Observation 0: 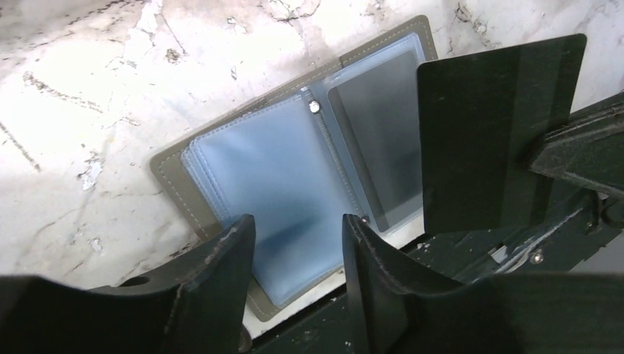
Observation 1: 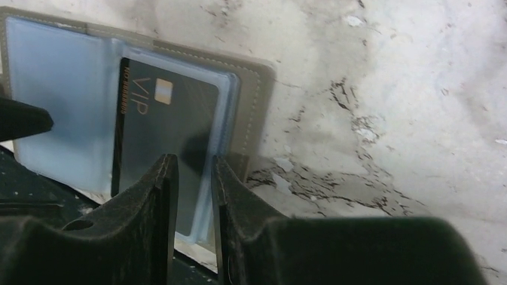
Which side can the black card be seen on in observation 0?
right
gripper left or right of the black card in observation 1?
right
